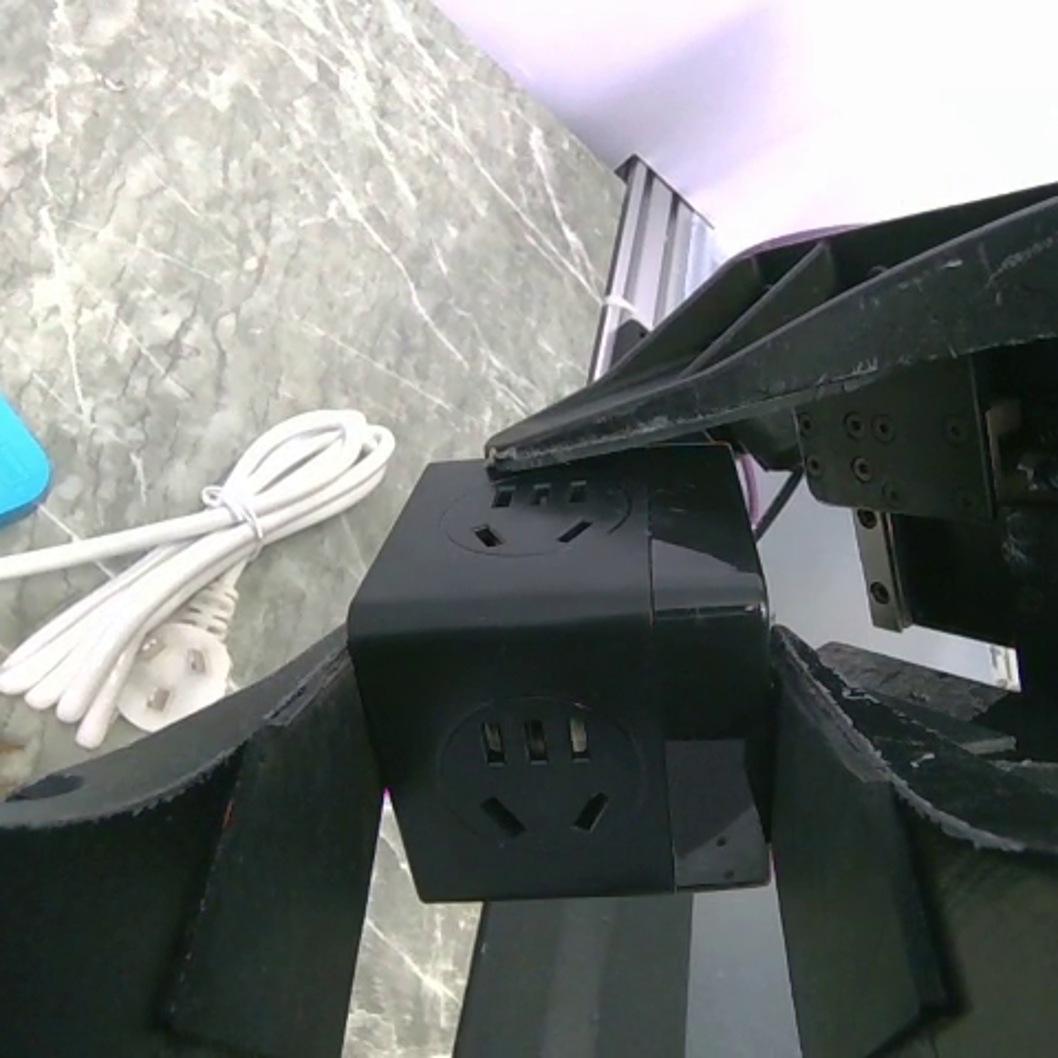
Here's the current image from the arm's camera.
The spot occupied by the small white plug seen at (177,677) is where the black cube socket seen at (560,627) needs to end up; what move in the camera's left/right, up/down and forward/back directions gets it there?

13cm to the left, 3cm down and 16cm forward

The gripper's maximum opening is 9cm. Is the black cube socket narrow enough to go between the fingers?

yes

